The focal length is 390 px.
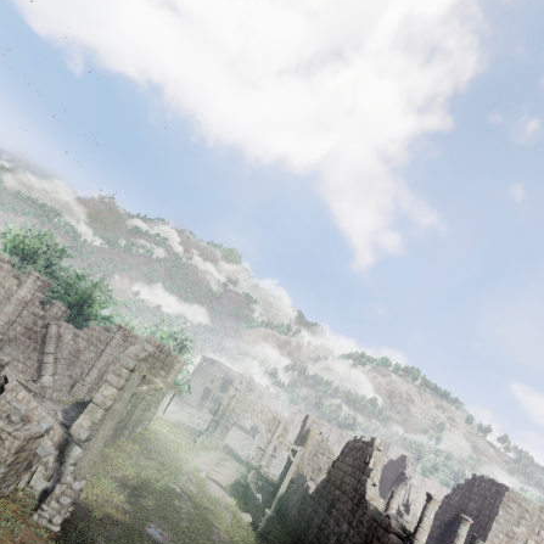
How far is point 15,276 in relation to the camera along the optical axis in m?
24.0

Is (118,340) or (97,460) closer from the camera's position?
(97,460)

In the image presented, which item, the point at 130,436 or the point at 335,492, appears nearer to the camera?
the point at 335,492

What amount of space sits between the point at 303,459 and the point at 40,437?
2503 centimetres

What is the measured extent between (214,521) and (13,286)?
1894cm

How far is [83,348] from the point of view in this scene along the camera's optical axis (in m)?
27.9

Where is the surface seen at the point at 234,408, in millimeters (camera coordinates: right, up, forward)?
(-4286, -14975, 41623)

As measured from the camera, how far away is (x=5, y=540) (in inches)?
314

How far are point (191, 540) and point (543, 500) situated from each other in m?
93.1

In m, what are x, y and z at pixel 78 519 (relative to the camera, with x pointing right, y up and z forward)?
(-5.69, -7.27, 10.58)

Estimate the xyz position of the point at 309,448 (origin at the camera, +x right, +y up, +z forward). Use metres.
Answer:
(2.88, -14.31, 31.27)

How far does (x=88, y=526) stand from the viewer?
10442 millimetres

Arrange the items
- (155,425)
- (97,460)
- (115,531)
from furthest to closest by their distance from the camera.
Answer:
(155,425) → (97,460) → (115,531)

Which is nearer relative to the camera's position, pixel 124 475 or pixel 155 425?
pixel 124 475

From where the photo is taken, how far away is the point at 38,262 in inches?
1563

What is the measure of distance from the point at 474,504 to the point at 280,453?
150ft

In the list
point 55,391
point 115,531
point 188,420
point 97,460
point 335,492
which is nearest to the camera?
point 115,531

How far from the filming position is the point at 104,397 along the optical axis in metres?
15.8

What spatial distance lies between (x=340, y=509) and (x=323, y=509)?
2290 mm

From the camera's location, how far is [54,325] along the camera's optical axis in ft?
75.8

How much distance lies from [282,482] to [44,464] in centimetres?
1266

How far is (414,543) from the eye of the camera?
659 inches

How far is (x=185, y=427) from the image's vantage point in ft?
135
